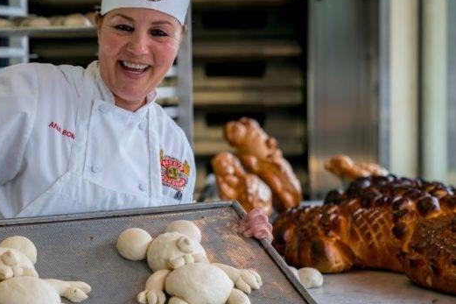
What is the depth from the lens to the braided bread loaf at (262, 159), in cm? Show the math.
Opposite edges: (237, 119), (296, 206)
Actual size across the view ≈ 33.0 cm
Size in the image = √((296 - 237)² + (206 - 119)²) = 105 px
Focal length ≈ 920 px
Distance = focal length · actual size / size in the image = 920 · 33.0 / 105 = 289.1 cm
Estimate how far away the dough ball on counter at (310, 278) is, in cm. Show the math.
Opposite edges: (298, 278), (323, 278)
Actual size across the view ≈ 5.6 cm
Size in the image = 323 - 298 = 25 px
Distance = focal length · actual size / size in the image = 920 · 5.6 / 25 = 206.1 cm
